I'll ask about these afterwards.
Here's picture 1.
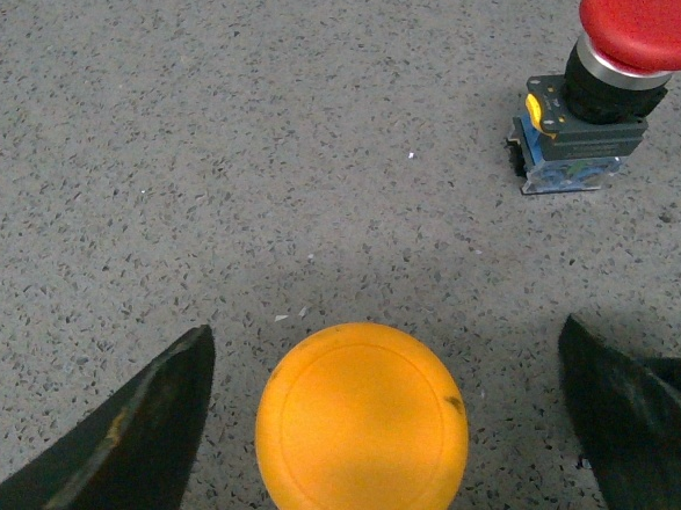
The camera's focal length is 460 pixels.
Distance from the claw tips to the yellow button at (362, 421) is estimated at 2.5 cm.
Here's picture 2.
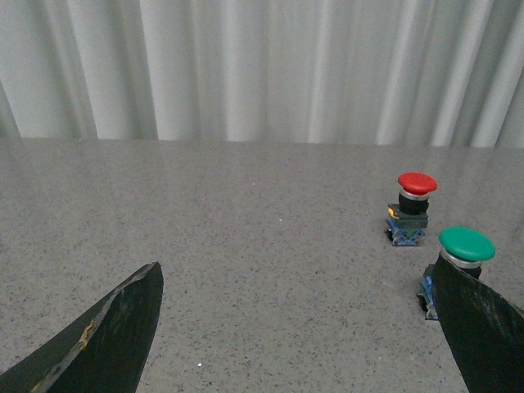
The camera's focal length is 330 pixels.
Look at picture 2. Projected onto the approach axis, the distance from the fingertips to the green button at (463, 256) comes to 10.8 cm.
